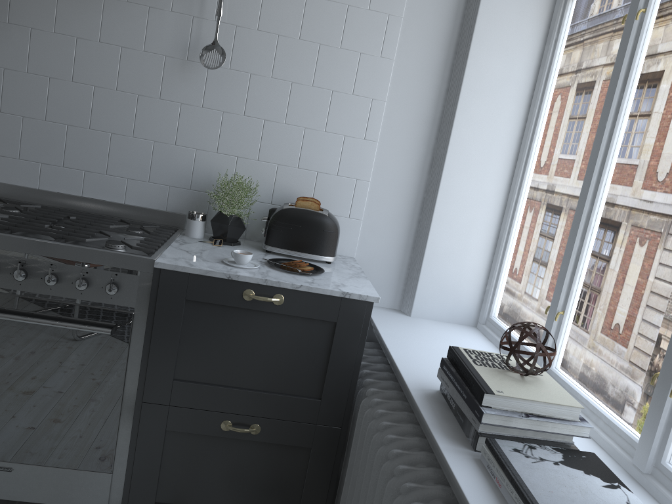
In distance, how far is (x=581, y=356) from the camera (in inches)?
70.7

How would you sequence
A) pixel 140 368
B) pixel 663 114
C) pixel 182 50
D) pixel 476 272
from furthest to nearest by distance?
pixel 476 272 > pixel 182 50 > pixel 140 368 > pixel 663 114

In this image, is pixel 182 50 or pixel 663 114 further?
pixel 182 50

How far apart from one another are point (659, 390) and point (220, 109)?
1796 millimetres

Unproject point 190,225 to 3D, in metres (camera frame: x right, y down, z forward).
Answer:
(-0.57, -0.10, 2.27)

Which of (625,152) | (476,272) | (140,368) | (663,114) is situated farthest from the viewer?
(476,272)

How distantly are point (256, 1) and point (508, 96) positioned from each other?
1.07 metres

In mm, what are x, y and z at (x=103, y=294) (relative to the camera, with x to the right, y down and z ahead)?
(-730, 133, 1826)

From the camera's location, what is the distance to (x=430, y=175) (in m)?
2.48

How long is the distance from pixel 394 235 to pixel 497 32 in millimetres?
909

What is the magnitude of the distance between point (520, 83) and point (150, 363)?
1.76 m

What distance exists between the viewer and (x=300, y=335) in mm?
1918

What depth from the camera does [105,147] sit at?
2.32m

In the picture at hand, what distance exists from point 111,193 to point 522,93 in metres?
1.71

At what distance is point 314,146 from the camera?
2.40 metres

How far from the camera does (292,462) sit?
2007mm

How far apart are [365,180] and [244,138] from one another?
0.53 metres

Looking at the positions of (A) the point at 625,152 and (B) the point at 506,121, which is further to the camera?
(B) the point at 506,121

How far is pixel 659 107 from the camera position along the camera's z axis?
1625 millimetres

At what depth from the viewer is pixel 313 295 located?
1886mm

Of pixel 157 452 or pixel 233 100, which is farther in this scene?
pixel 233 100

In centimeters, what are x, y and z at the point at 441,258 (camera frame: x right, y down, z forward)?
(45, 3, 246)

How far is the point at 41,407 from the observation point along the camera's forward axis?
187cm
